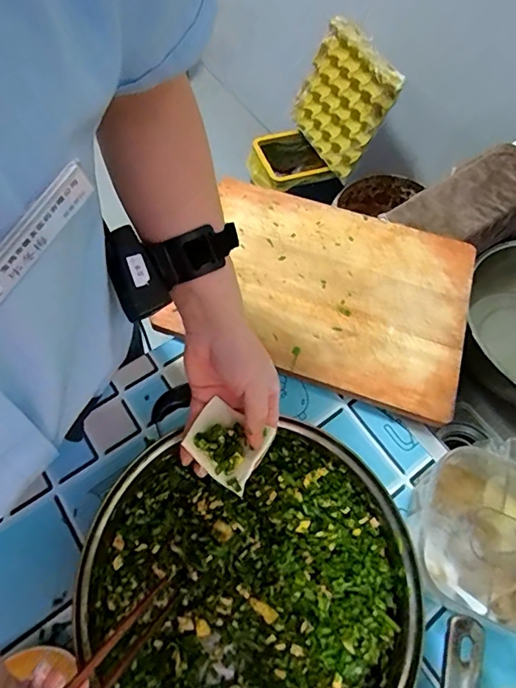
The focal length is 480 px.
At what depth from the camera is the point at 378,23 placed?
100.1 cm

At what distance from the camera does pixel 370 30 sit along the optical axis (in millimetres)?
1022

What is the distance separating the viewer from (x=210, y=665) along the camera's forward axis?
1.453ft

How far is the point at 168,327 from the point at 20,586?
28.4 centimetres

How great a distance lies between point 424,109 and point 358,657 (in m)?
1.032

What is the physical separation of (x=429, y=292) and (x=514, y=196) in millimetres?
261

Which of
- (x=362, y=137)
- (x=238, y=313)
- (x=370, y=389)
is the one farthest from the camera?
(x=362, y=137)

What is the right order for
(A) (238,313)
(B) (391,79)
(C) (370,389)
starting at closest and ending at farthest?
(A) (238,313), (C) (370,389), (B) (391,79)

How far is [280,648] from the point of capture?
0.430 metres

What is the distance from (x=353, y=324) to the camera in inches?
22.36

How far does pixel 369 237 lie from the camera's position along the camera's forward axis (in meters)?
0.620

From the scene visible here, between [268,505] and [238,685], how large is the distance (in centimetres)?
14.9

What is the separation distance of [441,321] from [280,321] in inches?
7.49

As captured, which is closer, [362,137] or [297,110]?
[362,137]

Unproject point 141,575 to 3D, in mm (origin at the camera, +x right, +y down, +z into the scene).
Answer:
(-99, 196, 429)

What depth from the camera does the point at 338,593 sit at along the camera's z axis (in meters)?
0.413

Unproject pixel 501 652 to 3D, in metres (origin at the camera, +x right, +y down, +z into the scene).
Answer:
(0.229, 0.288, 0.486)

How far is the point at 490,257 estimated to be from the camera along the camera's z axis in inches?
33.16

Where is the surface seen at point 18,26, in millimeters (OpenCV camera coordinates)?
(-87, -116, 164)

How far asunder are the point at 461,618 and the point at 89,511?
339 millimetres

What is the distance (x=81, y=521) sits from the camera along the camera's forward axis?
48.0cm

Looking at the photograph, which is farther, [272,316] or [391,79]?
[391,79]

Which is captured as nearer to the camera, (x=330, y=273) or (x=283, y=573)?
(x=283, y=573)
